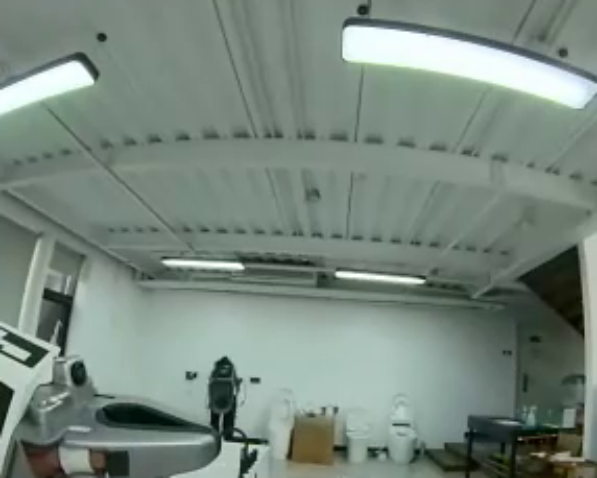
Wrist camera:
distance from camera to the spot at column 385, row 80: 182.8 centimetres.
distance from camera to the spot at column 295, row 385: 460.5 centimetres.
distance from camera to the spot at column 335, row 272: 412.3 centimetres.
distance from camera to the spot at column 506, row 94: 168.2 centimetres.
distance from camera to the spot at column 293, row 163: 237.6 centimetres.
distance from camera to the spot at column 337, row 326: 489.1 centimetres.
